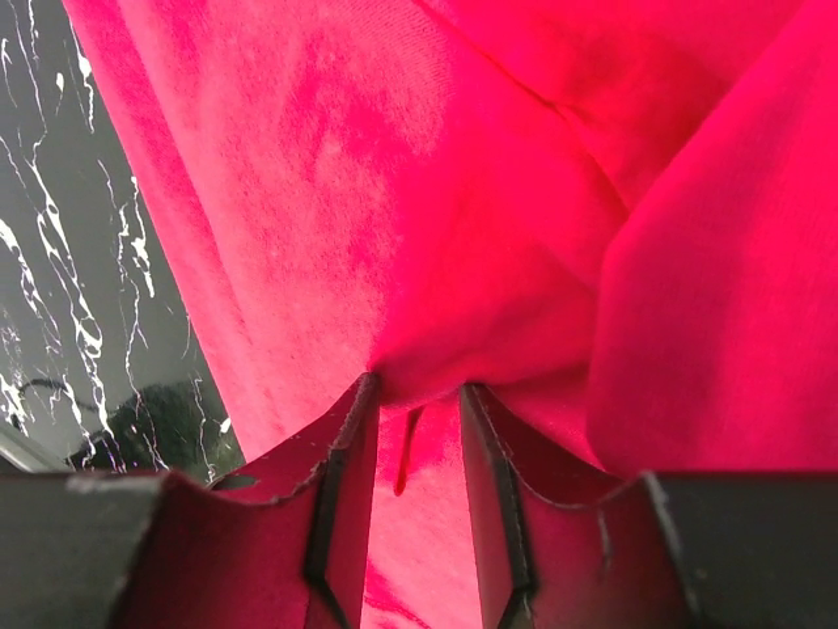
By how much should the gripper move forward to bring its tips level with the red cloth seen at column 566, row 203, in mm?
11 millimetres
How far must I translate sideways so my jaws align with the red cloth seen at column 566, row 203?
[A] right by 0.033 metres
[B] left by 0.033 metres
[A] right by 0.033 metres
